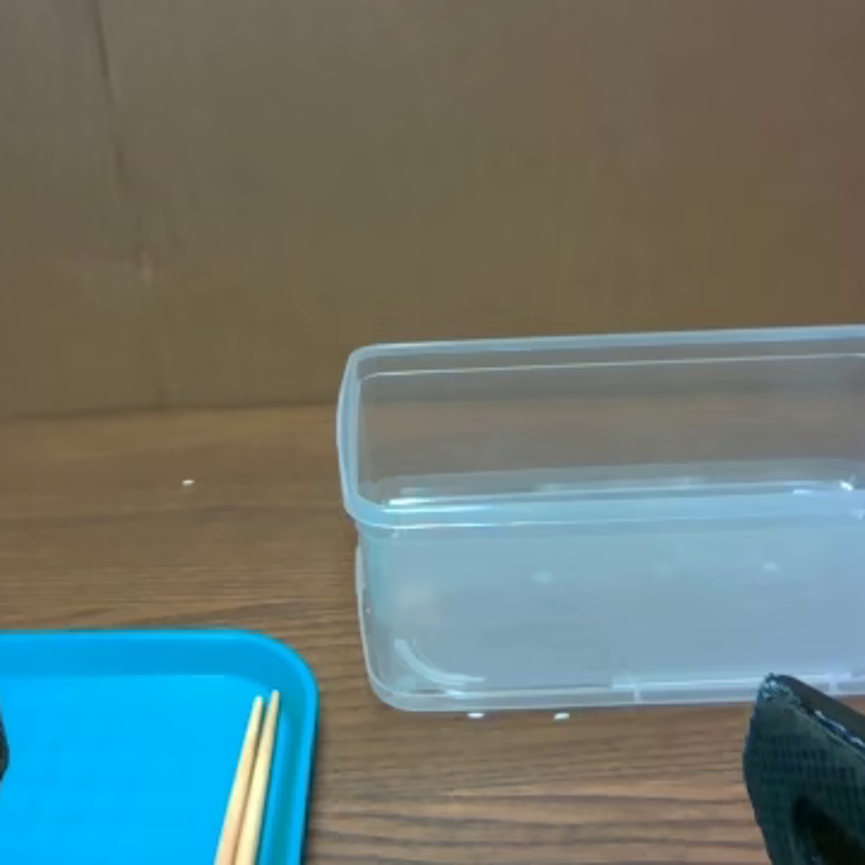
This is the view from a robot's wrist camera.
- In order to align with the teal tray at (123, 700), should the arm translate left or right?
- Left.
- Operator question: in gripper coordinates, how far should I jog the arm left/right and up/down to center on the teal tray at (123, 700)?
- Left by 111 millimetres, then down by 182 millimetres.
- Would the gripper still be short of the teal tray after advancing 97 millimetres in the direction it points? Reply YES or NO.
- YES.
